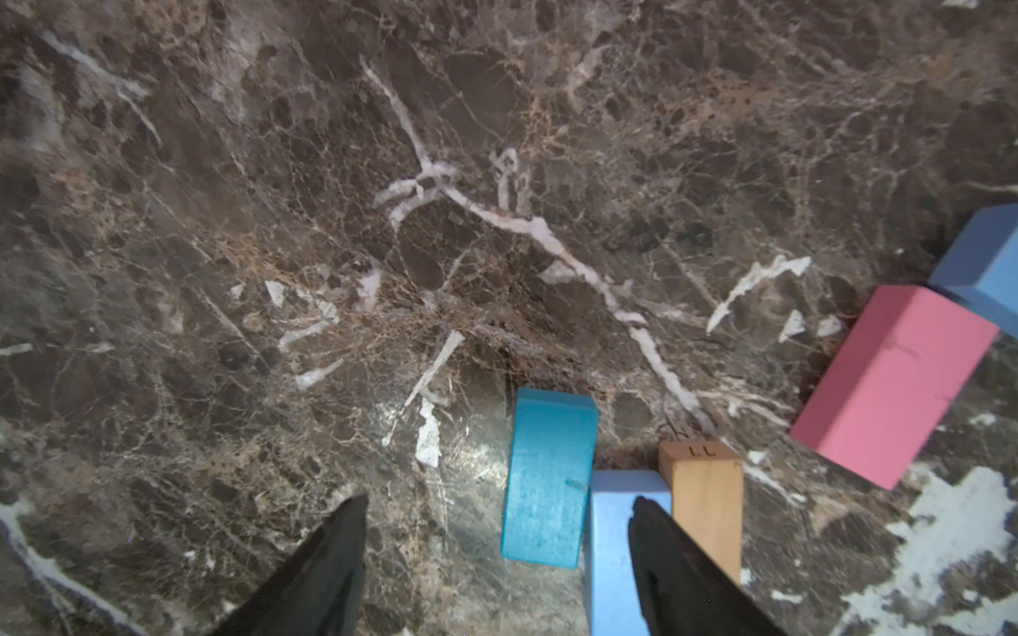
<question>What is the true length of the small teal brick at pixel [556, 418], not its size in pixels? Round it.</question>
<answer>~0.06 m</answer>
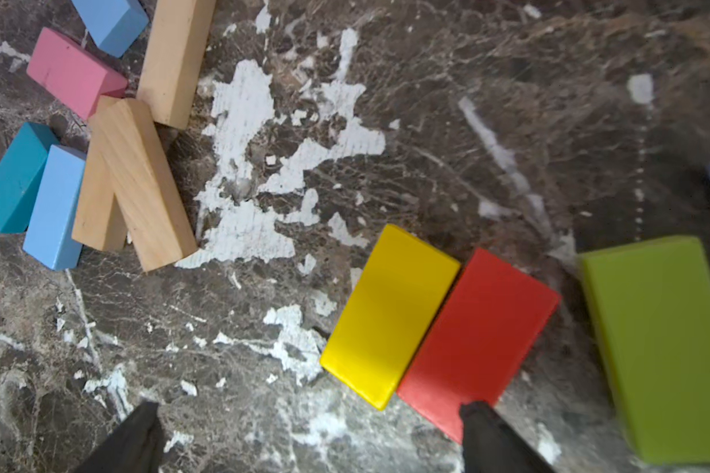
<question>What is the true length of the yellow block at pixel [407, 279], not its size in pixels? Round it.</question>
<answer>~0.06 m</answer>
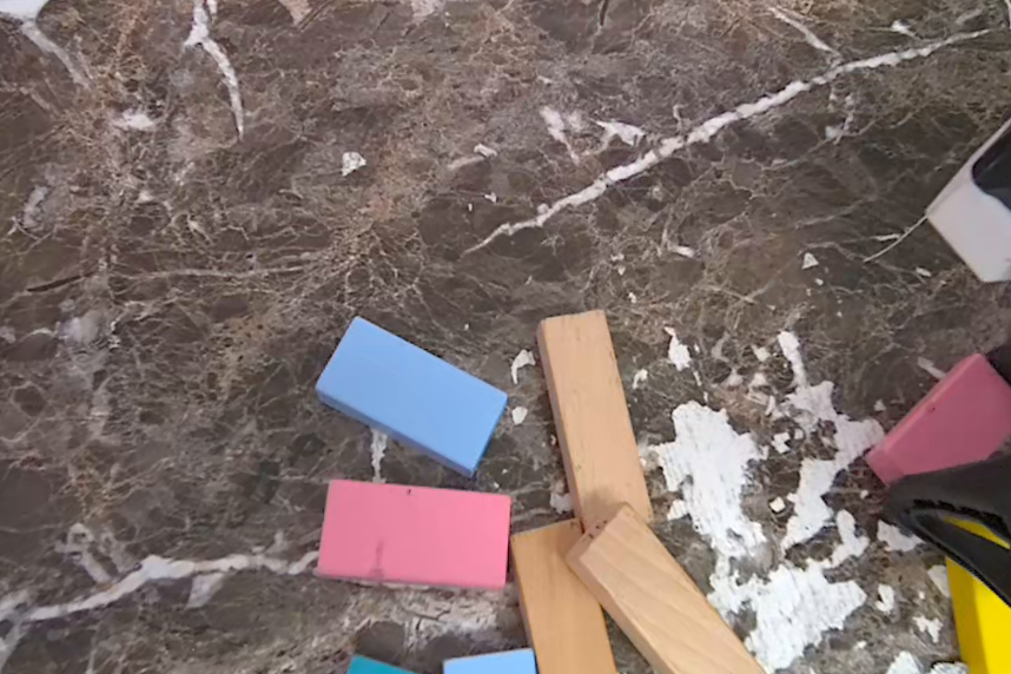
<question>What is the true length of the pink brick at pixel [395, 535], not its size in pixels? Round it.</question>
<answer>~0.06 m</answer>
